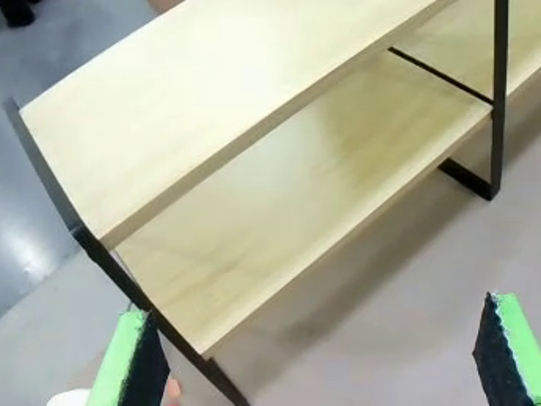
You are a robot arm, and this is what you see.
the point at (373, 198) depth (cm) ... 53.9
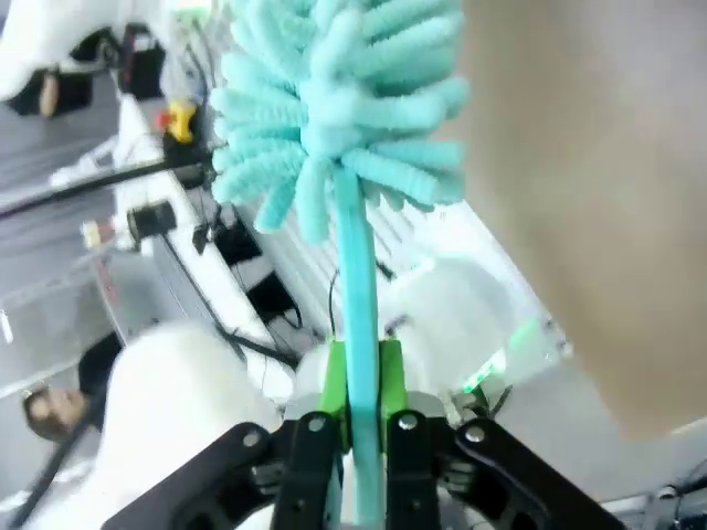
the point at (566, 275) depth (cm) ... 25.7
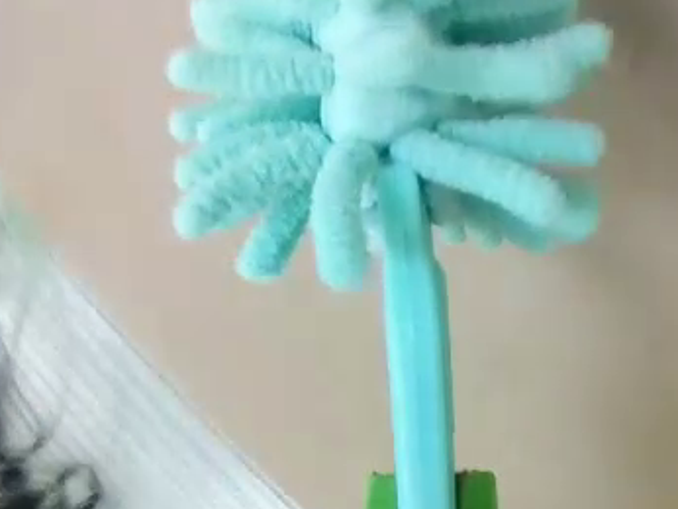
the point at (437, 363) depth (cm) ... 11.1
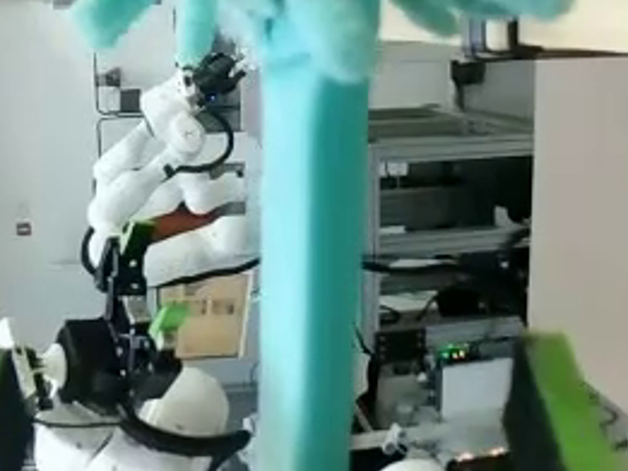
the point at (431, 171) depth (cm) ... 249.4
